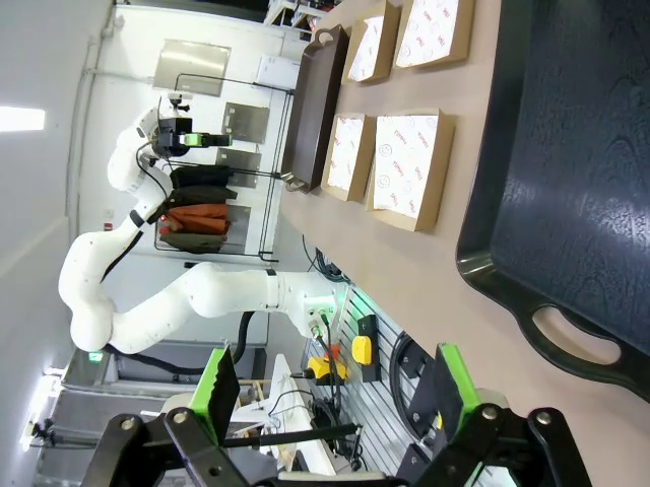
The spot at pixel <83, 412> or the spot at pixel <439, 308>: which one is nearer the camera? The nearer one is the spot at pixel <439, 308>.
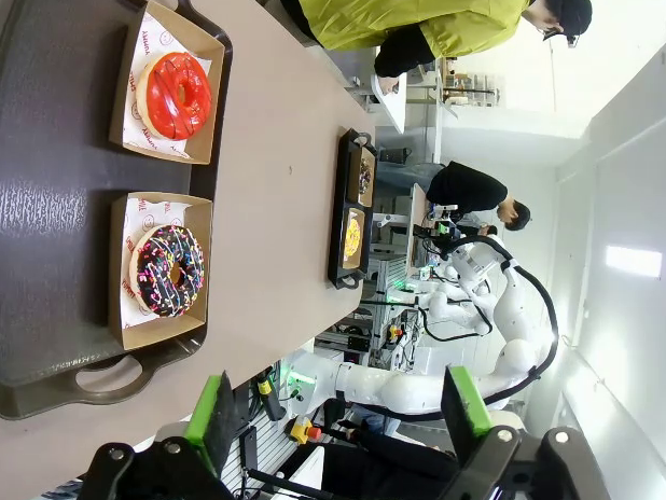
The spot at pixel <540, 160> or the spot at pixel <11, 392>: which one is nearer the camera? The nearer one is the spot at pixel <11, 392>.
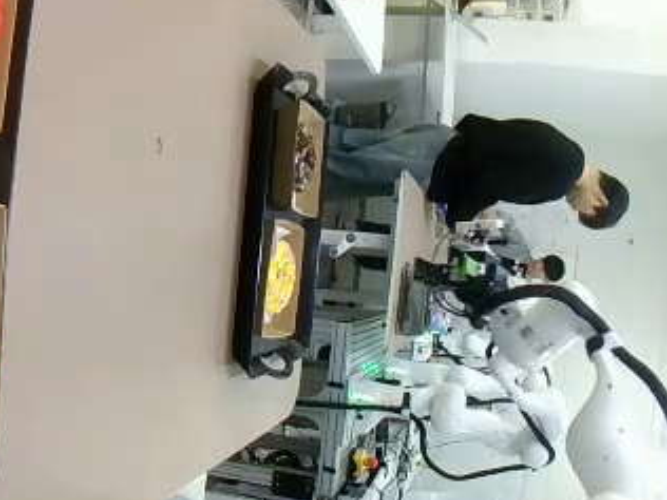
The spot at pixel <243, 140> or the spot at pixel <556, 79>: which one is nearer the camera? The nearer one is the spot at pixel <243, 140>.
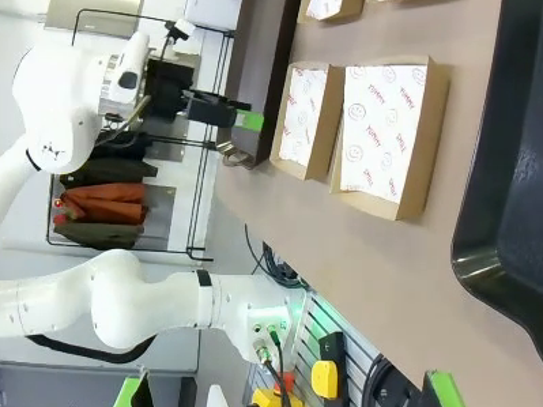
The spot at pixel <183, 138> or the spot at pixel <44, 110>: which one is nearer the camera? The nearer one is the spot at pixel <44, 110>.
